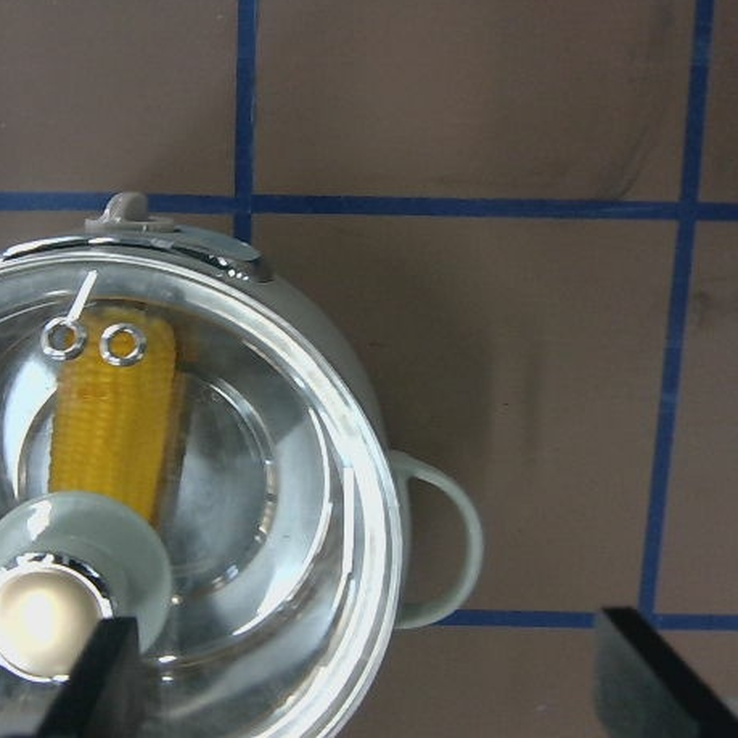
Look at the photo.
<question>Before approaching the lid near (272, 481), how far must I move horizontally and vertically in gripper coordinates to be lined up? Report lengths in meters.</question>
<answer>0.030 left, 0.029 down</answer>
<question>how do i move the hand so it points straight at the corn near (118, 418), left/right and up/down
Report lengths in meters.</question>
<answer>0.094 left, 0.014 up</answer>
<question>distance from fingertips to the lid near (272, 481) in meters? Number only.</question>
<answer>0.227</answer>
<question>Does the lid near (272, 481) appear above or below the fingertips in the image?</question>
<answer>above</answer>
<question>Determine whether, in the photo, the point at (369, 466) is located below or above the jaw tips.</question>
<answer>above</answer>
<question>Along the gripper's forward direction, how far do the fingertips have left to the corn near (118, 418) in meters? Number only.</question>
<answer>0.167</answer>
